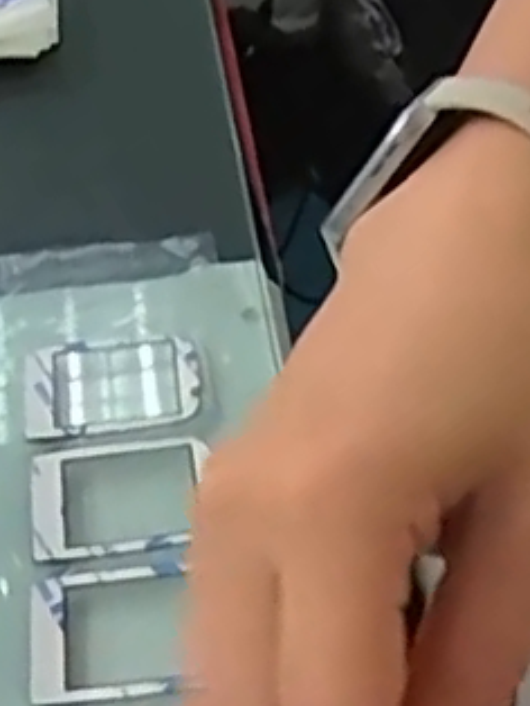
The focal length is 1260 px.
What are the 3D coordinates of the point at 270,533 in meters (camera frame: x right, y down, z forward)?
(0.001, 0.031, 0.214)

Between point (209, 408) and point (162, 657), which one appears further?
point (209, 408)

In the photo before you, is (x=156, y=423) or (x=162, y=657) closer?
(x=162, y=657)

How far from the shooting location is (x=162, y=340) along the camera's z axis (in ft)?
1.243

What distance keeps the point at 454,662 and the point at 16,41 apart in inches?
13.00

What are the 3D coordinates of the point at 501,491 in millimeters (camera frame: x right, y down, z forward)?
(42, 25, 225)

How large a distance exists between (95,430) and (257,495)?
148 mm

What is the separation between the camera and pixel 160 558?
0.328 metres

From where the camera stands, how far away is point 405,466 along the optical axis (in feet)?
0.709

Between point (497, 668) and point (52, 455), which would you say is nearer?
point (497, 668)

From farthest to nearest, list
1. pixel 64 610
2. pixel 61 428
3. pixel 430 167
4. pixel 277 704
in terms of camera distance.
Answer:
pixel 61 428 > pixel 64 610 > pixel 430 167 > pixel 277 704

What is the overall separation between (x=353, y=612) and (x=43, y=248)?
238 millimetres

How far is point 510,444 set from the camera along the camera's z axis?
0.745ft

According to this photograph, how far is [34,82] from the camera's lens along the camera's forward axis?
1.544ft

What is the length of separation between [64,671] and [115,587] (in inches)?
1.02

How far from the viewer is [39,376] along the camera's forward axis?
0.369 m

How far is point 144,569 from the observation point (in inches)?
12.84

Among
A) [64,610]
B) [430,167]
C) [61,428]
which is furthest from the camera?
[61,428]

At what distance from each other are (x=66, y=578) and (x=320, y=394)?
13.0 cm

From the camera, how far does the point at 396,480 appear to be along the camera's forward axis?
0.704 feet

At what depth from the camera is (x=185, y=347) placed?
37.8cm

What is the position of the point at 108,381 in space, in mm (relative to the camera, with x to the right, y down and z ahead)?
(-46, 8, 368)

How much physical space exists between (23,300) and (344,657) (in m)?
0.217
